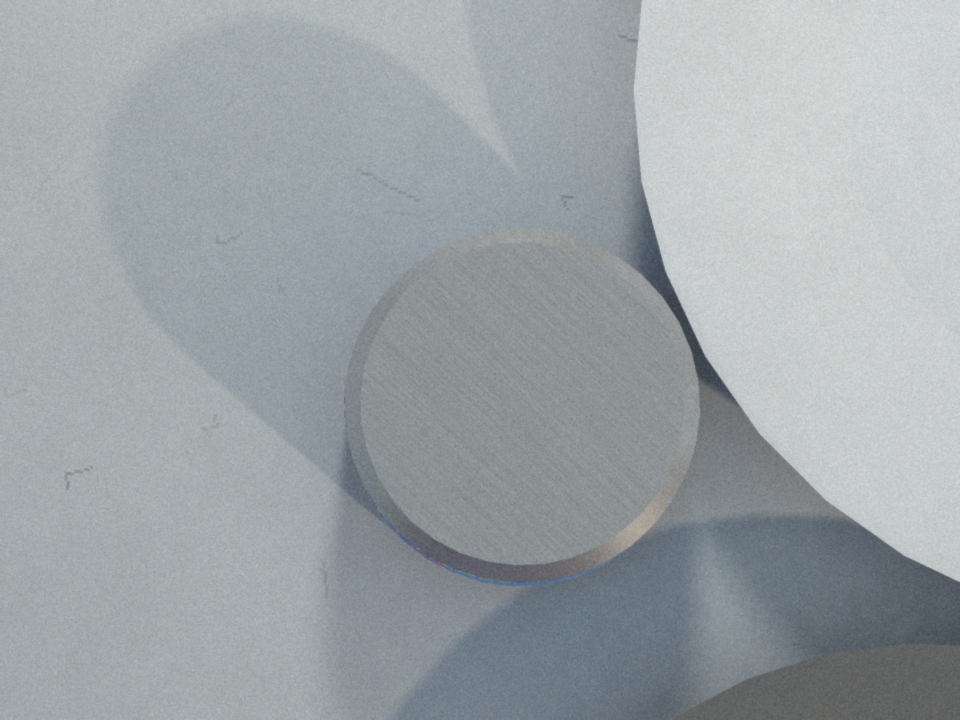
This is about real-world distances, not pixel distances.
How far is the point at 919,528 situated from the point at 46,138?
0.238m

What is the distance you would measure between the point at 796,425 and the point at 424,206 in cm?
10.9

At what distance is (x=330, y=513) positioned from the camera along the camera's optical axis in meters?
0.705

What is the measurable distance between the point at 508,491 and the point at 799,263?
96 millimetres

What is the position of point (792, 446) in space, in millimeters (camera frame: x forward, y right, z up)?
(683, 75, -21)

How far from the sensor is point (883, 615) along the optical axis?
0.703 m

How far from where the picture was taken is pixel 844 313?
701 millimetres

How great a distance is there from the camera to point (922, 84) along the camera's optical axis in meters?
0.714

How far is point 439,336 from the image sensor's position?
0.675 meters

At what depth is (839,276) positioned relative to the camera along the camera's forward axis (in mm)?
704

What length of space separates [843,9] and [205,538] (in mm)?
208

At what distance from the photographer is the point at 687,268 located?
0.688 metres

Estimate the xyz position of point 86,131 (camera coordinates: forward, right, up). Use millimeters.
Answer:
(716, -99, 58)

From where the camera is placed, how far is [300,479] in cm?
70.6

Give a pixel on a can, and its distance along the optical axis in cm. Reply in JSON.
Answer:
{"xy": [521, 406], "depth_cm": 67.3}
